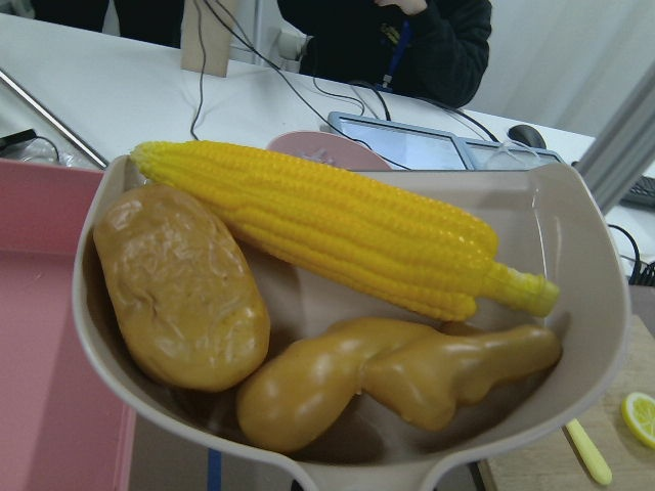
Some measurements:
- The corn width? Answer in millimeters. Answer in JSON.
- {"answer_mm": 44}
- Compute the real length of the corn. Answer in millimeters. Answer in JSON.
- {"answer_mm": 191}
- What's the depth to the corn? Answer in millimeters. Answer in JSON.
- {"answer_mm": 180}
